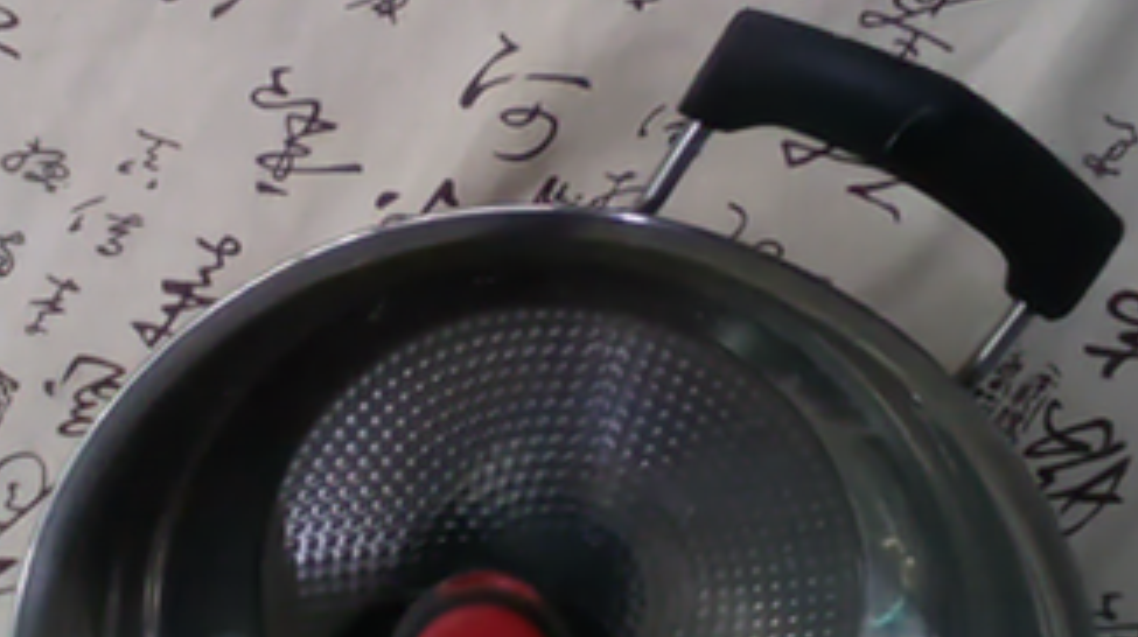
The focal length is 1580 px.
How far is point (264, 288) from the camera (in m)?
0.39
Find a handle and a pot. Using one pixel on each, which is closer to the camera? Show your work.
Handle: at (789, 78), depth ≈ 35.8 cm
Pot: at (554, 397), depth ≈ 48.7 cm
Comparison: 35.8 < 48.7
Closer: handle
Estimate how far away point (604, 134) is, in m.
0.47
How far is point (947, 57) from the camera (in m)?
0.46
